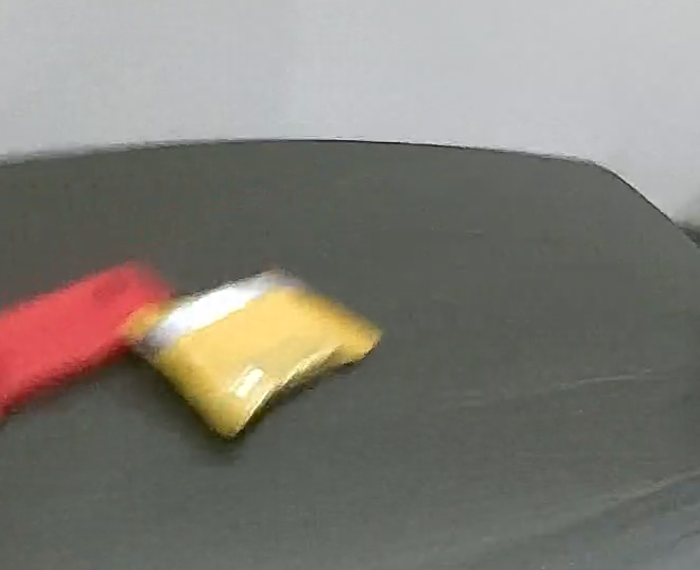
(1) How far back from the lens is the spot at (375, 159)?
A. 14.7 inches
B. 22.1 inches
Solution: B
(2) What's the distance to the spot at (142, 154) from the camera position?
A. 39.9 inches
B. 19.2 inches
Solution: B
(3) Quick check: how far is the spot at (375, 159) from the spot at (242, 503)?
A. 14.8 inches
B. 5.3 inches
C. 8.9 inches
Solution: A
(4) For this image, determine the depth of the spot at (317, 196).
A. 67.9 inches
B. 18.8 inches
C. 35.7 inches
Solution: B
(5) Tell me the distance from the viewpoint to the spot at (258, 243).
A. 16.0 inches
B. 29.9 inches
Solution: A
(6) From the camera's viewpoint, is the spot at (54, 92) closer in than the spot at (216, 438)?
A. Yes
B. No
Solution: B
